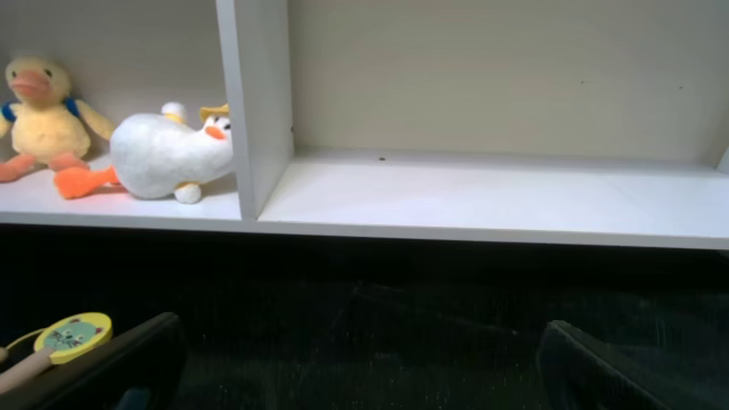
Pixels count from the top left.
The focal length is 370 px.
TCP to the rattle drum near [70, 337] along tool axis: 5.2 in
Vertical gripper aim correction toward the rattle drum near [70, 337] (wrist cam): down
